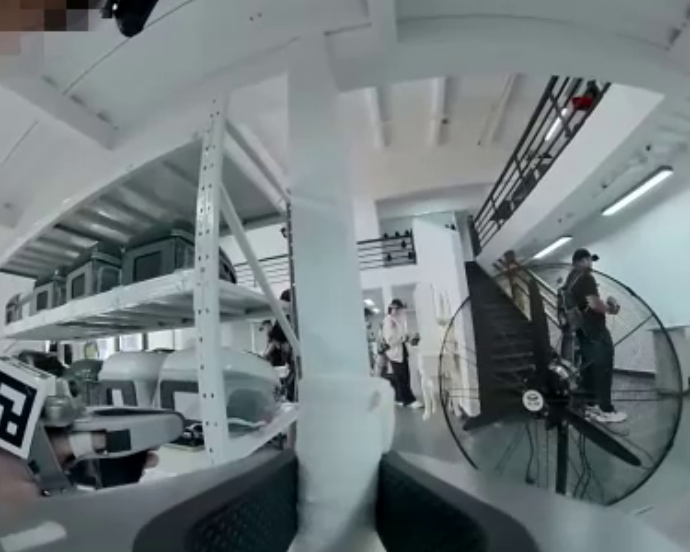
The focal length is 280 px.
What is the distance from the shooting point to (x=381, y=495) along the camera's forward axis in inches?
3.34

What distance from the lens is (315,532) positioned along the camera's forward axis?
0.08 metres

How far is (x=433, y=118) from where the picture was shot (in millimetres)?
5491

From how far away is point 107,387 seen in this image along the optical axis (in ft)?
2.39

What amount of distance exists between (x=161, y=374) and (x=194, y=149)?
0.66m

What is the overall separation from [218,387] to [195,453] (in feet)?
0.64

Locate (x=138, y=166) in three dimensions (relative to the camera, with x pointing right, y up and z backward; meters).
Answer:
(-0.610, 0.347, -0.713)

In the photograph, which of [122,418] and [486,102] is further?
[486,102]

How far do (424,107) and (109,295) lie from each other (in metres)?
6.18

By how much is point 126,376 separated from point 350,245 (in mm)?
888

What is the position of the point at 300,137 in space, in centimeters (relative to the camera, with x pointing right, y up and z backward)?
(-18.8, 60.3, -115.9)

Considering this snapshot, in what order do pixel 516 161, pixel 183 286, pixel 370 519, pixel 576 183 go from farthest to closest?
1. pixel 516 161
2. pixel 576 183
3. pixel 183 286
4. pixel 370 519

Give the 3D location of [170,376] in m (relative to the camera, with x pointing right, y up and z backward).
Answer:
(-0.507, -0.275, -0.687)

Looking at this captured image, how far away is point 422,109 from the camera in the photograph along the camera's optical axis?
5284mm

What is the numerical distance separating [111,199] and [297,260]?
741 mm

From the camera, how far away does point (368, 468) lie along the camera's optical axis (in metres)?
0.09

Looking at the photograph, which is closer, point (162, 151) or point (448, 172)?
point (162, 151)

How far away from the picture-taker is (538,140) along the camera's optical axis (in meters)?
3.25

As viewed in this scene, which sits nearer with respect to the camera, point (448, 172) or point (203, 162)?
point (203, 162)

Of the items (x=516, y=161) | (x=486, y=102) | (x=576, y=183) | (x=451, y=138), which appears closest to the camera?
(x=576, y=183)

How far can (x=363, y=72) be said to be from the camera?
1330 mm

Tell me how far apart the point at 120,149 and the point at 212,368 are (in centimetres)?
194.9

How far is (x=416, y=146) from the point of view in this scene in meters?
6.28
